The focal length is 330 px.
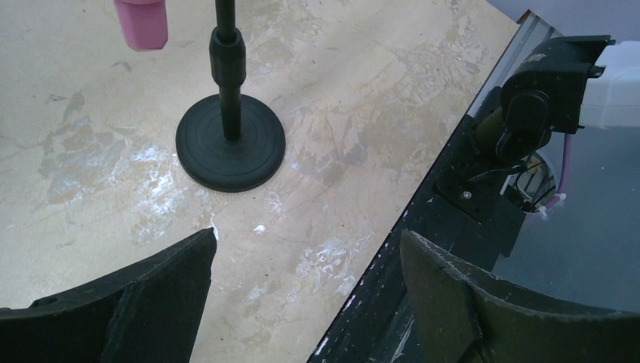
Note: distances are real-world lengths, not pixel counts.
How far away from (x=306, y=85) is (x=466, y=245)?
10.15 inches

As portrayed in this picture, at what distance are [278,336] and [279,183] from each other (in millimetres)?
145

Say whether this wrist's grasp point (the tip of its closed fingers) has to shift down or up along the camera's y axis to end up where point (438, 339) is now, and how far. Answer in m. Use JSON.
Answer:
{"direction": "down", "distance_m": 0.024}

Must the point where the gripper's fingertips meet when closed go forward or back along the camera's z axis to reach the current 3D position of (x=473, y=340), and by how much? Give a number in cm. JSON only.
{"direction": "back", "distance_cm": 7.1}

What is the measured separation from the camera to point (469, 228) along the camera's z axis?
360 mm

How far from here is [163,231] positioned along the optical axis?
296mm

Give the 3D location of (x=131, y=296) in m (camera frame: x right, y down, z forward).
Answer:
(-0.049, 0.029, 0.082)

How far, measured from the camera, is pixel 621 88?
0.250 metres

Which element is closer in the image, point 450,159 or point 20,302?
point 20,302

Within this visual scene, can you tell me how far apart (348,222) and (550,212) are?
259 mm

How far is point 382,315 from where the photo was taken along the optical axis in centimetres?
30.9

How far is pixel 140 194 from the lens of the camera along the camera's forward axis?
30.3cm

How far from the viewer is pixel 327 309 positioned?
0.304 metres

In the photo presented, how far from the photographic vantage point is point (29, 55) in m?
0.326

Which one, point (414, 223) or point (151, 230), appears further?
point (414, 223)

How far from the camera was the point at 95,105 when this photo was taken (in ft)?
1.058

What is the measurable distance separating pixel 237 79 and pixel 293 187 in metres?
0.136

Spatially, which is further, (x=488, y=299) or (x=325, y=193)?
(x=325, y=193)

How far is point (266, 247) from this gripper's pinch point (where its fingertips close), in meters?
0.174

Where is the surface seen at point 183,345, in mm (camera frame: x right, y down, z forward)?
(-50, 57, 113)

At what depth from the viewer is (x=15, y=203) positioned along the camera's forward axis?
27.7 cm

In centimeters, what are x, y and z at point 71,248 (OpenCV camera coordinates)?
(-21.7, 5.5, 27.4)

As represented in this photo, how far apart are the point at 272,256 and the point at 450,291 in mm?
238

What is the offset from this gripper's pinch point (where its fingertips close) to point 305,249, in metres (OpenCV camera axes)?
(-0.011, 0.040, 0.171)

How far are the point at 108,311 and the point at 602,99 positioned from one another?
0.348 meters

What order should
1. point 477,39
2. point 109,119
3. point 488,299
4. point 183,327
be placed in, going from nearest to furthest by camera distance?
point 488,299
point 183,327
point 109,119
point 477,39

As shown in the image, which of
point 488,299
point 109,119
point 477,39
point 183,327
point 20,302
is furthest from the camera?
point 477,39
